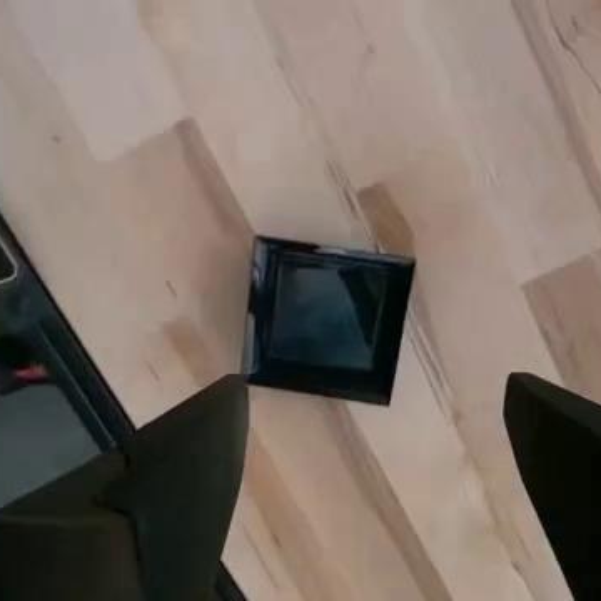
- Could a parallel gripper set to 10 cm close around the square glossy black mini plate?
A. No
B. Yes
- B
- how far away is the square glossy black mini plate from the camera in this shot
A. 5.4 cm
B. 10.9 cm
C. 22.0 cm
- C
